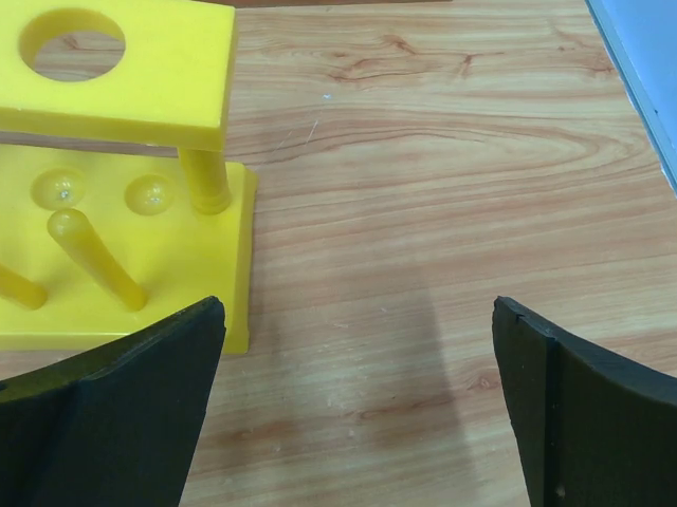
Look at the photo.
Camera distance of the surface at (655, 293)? 8.5 inches
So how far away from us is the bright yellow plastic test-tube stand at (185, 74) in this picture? 4.4 inches
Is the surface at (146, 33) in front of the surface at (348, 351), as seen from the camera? yes
